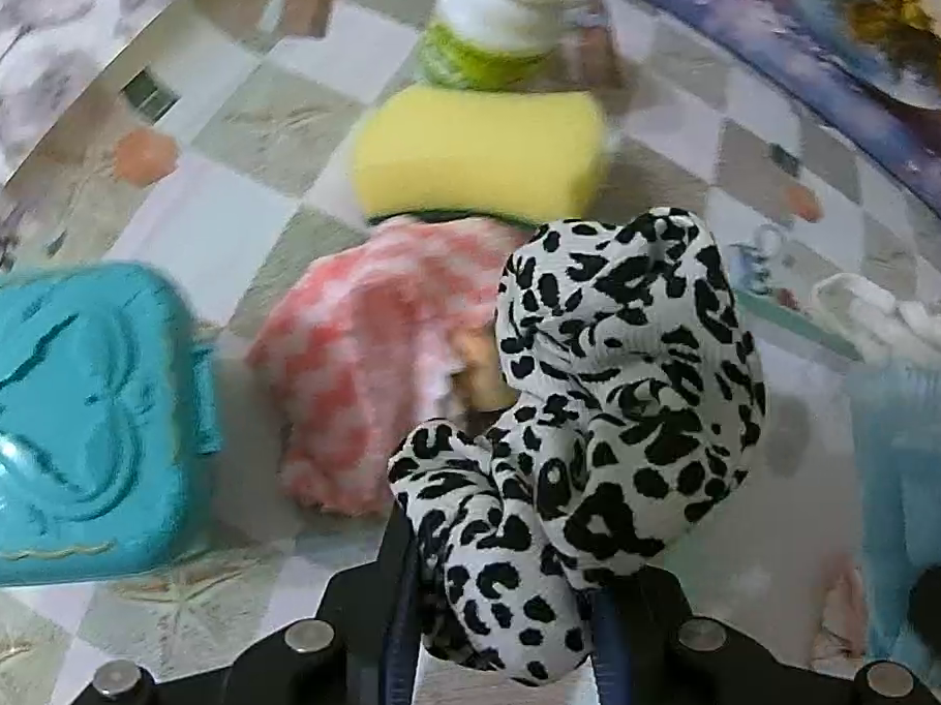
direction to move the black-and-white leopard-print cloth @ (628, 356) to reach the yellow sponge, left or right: left
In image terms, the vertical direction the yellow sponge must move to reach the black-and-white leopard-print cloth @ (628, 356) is down.
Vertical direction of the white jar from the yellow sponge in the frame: up
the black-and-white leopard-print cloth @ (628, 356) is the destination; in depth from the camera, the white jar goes closer
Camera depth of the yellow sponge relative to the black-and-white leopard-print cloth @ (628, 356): farther.
